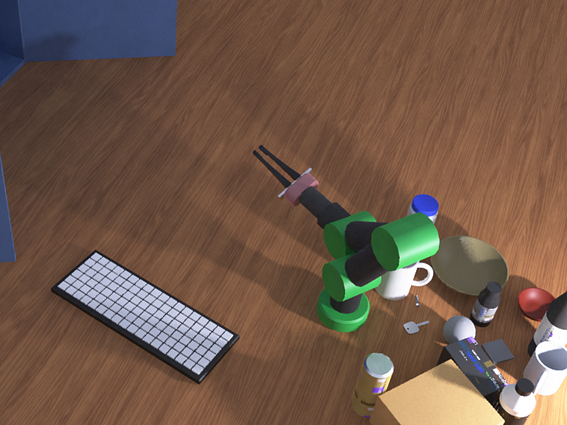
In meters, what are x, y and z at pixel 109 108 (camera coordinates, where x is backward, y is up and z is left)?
(-2.131, 0.252, 0.422)

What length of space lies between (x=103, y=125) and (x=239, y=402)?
81.6 centimetres

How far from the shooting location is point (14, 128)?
204.1 cm

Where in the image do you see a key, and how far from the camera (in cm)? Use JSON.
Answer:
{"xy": [413, 326], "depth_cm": 176.3}

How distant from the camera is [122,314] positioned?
1.684 m

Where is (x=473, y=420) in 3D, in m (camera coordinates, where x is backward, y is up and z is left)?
(-1.528, -0.362, -0.331)

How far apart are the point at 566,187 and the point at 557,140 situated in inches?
6.93

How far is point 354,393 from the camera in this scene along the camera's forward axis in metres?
1.592

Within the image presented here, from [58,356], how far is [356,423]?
1.839ft

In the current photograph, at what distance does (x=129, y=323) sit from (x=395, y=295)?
0.540 meters

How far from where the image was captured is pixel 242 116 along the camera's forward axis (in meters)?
2.169

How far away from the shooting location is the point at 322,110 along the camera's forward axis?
2221 mm

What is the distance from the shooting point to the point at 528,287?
184.2 cm

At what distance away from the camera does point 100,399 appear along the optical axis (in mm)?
1568

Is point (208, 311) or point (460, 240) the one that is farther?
point (460, 240)

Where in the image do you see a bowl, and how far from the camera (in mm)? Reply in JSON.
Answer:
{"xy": [534, 302], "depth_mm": 1845}

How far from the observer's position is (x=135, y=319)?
1682mm

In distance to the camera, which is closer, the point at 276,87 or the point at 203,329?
the point at 203,329

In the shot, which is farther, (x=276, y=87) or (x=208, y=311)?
(x=276, y=87)
